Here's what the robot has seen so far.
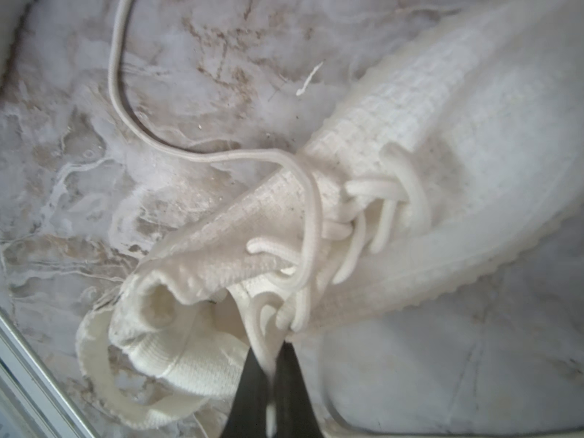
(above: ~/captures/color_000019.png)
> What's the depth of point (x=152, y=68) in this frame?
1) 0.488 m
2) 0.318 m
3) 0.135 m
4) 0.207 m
3) 0.135 m
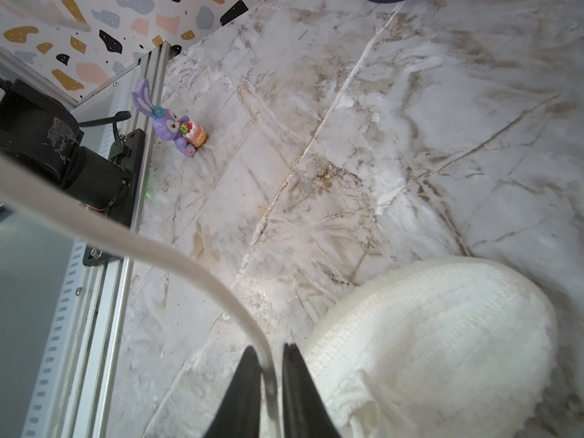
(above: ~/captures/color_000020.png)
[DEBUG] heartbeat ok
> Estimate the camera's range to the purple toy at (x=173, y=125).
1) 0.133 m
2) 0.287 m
2) 0.287 m
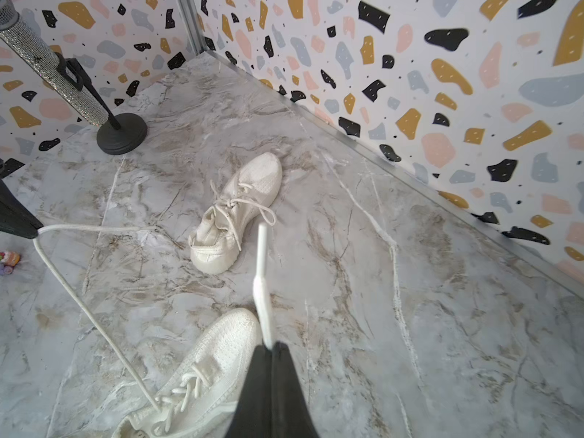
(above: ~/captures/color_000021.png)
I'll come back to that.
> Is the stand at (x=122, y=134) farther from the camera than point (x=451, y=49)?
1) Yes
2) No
1) Yes
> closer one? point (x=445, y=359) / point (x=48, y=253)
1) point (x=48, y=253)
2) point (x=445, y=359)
2) point (x=445, y=359)
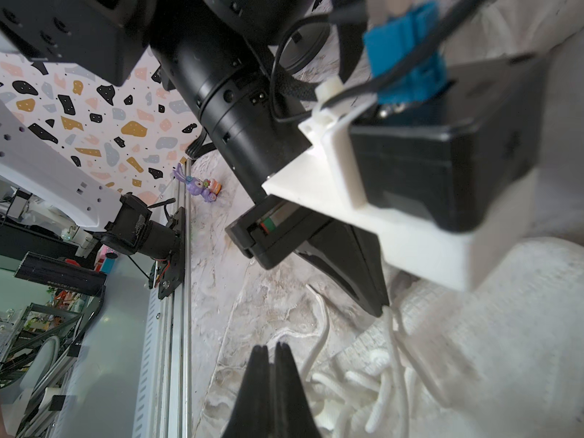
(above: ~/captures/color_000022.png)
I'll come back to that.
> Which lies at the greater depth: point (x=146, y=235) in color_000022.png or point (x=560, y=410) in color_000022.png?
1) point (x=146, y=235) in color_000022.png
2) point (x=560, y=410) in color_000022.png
1) point (x=146, y=235) in color_000022.png
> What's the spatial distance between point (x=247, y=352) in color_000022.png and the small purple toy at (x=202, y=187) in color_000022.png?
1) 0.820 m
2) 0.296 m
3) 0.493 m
2) 0.296 m
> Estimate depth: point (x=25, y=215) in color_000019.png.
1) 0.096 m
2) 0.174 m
2) 0.174 m
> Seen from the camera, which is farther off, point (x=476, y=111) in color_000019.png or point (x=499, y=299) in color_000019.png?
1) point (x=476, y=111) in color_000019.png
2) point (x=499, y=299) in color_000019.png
2) point (x=499, y=299) in color_000019.png
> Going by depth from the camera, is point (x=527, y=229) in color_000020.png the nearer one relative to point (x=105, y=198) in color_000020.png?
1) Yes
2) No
1) Yes
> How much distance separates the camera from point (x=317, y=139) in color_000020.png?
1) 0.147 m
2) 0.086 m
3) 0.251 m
3) 0.251 m
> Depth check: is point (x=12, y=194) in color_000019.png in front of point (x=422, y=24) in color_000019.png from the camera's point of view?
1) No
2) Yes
1) No
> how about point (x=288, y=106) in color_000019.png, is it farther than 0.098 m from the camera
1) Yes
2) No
1) Yes
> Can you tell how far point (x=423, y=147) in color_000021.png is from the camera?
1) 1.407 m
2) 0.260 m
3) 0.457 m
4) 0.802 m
3) 0.457 m
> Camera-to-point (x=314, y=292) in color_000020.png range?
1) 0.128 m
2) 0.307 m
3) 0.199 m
3) 0.199 m
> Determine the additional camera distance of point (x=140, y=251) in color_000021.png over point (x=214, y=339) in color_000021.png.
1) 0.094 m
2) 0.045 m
1) 0.094 m
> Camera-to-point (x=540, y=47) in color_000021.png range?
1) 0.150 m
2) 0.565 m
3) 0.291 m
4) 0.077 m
3) 0.291 m
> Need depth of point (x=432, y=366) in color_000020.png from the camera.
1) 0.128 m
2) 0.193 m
1) 0.128 m
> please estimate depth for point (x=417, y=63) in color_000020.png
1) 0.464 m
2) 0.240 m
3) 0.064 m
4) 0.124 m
2) 0.240 m
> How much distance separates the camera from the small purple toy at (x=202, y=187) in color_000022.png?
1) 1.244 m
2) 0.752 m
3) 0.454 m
3) 0.454 m
